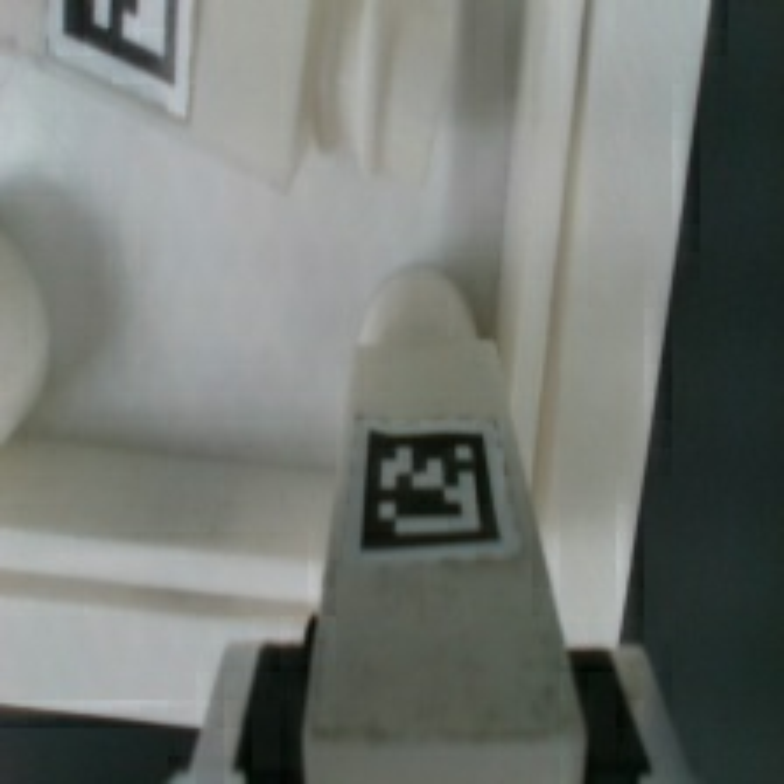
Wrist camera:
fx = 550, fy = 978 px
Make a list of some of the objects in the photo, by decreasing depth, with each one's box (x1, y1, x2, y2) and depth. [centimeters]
- white round object: [0, 234, 49, 444], 13.7 cm
- white round object: [360, 266, 476, 346], 13.7 cm
- white plastic part: [0, 441, 332, 724], 13.5 cm
- white plastic part: [500, 0, 710, 648], 10.9 cm

